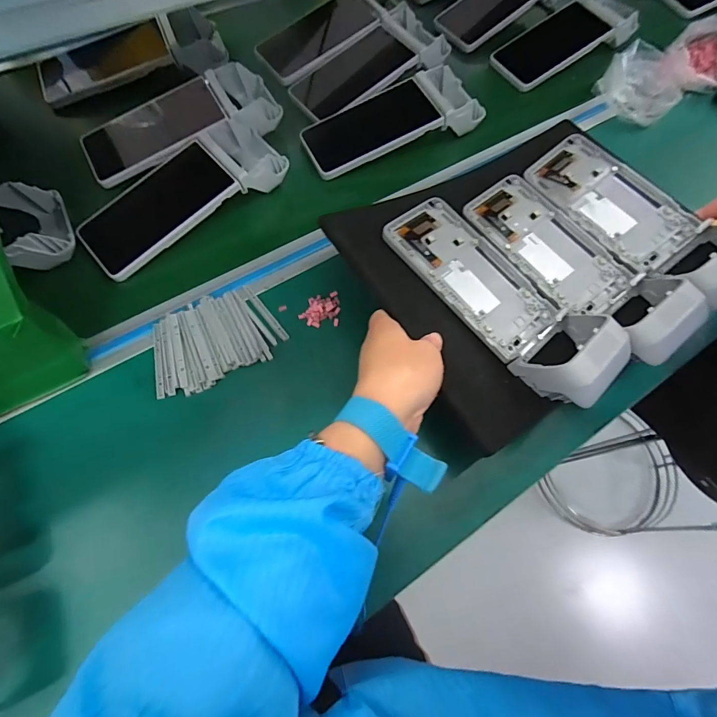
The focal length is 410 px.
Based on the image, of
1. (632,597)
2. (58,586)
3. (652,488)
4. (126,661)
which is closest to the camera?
(126,661)

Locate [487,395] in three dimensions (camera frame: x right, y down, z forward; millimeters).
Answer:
(105, 30, 333)

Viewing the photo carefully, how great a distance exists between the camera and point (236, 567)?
18.5 centimetres

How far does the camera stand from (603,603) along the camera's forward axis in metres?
1.04

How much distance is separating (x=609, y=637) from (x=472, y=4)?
1.43 metres

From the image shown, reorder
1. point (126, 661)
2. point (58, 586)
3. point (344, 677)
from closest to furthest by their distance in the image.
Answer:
point (126, 661)
point (58, 586)
point (344, 677)

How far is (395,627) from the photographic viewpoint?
46.2cm

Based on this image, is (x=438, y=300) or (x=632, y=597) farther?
(x=632, y=597)

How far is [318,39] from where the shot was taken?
72.2 centimetres

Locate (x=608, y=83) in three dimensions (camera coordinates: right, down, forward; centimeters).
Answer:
(34.2, -37.6, 55.3)

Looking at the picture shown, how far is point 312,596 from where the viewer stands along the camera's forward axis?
0.20 metres

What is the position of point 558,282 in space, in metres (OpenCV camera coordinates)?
(0.191, -0.074, 0.389)

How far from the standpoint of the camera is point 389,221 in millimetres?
377

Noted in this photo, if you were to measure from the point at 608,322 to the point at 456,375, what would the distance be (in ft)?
0.42

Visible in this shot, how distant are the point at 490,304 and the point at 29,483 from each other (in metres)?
0.42

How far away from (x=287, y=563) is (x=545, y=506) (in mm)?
1113

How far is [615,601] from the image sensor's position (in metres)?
1.03

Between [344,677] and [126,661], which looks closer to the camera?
[126,661]

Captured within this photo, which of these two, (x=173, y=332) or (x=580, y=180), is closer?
(x=173, y=332)

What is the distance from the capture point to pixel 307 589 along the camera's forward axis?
19.5cm

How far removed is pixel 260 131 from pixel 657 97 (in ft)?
1.79

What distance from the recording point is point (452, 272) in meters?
0.37

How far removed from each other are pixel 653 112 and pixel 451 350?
496mm
